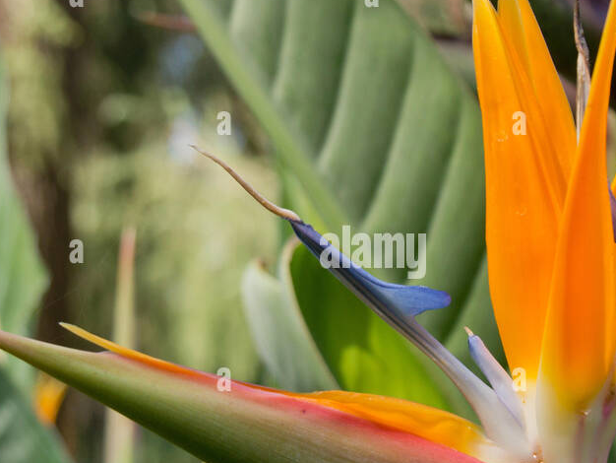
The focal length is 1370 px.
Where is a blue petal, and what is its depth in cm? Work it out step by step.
Location: (368, 282)
Edges: (290, 224), (432, 311)
Size in pixels = √((432 - 290)² + (311 - 224)²) = 167 px
True size ≈ 3.7 cm
Depth = focal length × true size / size in pixels = 1370 × 3.7 / 167 = 30.4 cm
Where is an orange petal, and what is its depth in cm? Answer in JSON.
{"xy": [588, 239], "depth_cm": 29.7}
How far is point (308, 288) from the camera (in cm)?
40.8
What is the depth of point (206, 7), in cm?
44.6
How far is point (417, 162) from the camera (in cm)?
44.1
